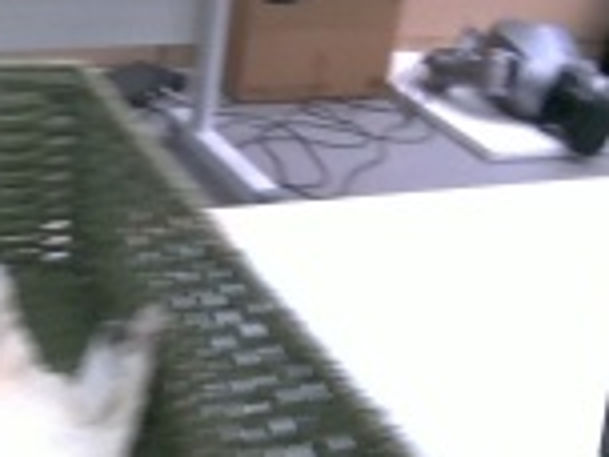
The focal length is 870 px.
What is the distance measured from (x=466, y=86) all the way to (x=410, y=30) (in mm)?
397

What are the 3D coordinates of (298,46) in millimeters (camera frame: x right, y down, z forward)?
(-26, -539, 2638)

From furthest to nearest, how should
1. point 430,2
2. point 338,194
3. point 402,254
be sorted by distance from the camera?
point 430,2
point 338,194
point 402,254

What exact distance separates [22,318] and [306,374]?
0.732 ft

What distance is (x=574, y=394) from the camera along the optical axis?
451 millimetres

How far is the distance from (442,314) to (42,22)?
164.2 centimetres

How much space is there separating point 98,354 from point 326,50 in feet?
7.81

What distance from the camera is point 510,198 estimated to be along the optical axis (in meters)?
0.67

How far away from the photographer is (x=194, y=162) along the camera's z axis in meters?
2.18

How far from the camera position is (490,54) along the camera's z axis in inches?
107.71

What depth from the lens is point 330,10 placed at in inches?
103.37

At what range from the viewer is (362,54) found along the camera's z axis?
2.76 m

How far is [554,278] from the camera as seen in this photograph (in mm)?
558

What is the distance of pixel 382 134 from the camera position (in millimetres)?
2588

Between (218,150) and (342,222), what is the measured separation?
1.55m

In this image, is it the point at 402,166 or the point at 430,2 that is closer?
the point at 402,166

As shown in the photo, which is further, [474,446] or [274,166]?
[274,166]

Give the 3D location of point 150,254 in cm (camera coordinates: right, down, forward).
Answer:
(-6.2, 1.1, 34.5)

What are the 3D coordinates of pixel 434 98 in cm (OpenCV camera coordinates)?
(39.9, -40.5, 282.5)

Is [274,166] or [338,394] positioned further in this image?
[274,166]

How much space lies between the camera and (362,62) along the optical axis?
2.77 metres

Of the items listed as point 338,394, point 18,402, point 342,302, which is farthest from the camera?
point 342,302

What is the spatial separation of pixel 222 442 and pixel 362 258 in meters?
0.26
